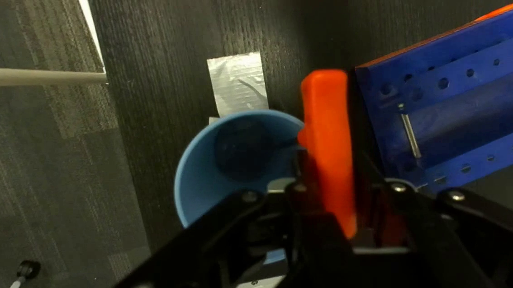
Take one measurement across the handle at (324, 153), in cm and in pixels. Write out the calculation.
Real span ≈ 1.9 cm
Endpoints: (309, 155), (352, 152)
Apparent span = √((352 - 309)² + (155 - 152)²) = 43 px
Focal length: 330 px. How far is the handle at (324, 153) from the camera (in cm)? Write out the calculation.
Distance = focal length × real span / apparent span = 330 × 1.9 / 43 = 14.6 cm
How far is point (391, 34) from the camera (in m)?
0.308
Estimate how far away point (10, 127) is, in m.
1.094
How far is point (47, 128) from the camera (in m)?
1.105
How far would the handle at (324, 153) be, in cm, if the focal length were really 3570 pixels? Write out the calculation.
Distance = focal length × real span / apparent span = 3570 × 1.9 / 43 = 157.7 cm
